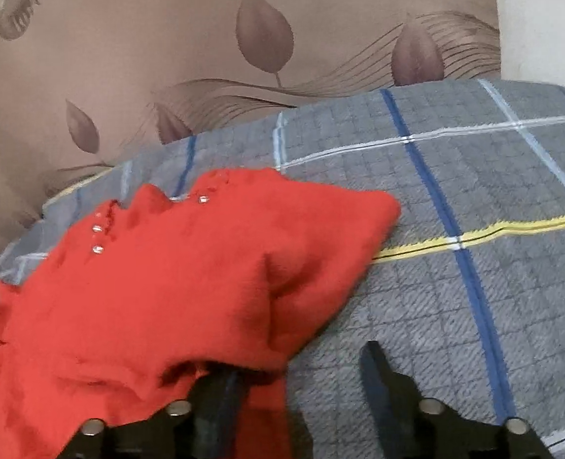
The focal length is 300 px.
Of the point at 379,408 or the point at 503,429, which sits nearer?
the point at 503,429

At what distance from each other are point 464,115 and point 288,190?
17.1cm

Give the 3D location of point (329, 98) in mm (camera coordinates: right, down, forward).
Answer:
(46, -136, 291)

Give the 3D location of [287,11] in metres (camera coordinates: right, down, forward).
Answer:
(0.001, -0.199, 0.222)

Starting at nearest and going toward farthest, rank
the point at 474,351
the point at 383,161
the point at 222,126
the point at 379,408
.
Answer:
the point at 379,408
the point at 474,351
the point at 383,161
the point at 222,126

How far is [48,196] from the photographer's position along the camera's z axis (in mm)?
425

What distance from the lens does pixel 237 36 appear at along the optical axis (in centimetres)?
24.4

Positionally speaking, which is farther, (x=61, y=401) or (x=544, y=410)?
(x=61, y=401)

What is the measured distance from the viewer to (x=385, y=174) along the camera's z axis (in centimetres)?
19.7

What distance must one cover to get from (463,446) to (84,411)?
175 millimetres

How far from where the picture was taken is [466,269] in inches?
5.05

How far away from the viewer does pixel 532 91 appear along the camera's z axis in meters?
0.20

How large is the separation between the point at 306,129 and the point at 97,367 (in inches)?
9.53

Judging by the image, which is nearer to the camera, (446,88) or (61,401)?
(61,401)

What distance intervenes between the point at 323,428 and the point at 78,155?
0.47 meters

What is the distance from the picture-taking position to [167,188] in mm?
291

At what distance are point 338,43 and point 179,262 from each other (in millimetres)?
239

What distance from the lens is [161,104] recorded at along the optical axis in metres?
0.31

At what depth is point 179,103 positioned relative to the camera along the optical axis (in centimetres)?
31.2

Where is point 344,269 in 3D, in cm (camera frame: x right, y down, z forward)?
(2.9, 1.9, 14.0)

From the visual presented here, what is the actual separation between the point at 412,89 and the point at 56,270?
1.357ft

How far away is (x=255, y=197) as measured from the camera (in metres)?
0.18

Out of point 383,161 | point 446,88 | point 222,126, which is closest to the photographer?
point 383,161
